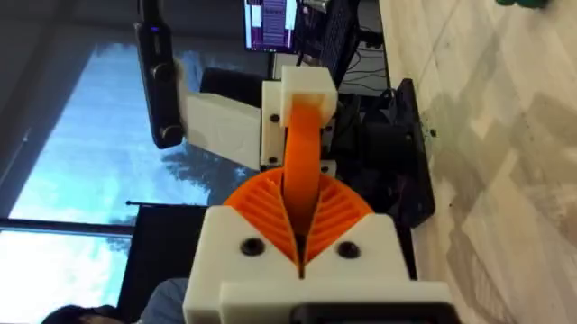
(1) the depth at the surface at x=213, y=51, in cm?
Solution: 285.6 cm
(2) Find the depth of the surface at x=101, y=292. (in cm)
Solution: 216.5 cm
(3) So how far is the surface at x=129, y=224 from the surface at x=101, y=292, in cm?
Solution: 45.6 cm
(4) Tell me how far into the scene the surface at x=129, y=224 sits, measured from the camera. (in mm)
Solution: 2318 mm
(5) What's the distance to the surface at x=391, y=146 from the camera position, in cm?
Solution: 40.1 cm
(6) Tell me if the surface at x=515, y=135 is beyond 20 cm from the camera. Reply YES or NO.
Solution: YES
